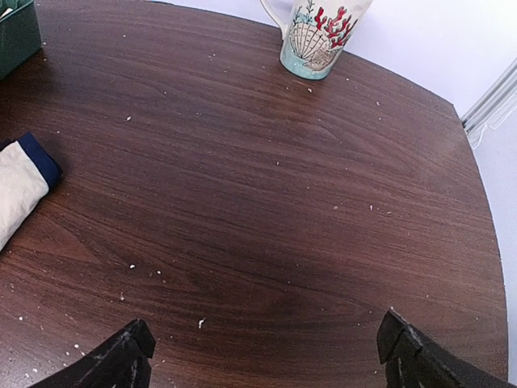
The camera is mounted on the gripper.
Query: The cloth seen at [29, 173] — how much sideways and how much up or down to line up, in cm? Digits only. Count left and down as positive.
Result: [19.9, -3.2]
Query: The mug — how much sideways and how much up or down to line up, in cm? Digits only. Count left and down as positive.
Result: [-6.3, -14.5]
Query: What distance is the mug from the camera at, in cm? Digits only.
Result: 28.7
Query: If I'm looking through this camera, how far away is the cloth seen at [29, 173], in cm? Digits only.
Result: 17.3
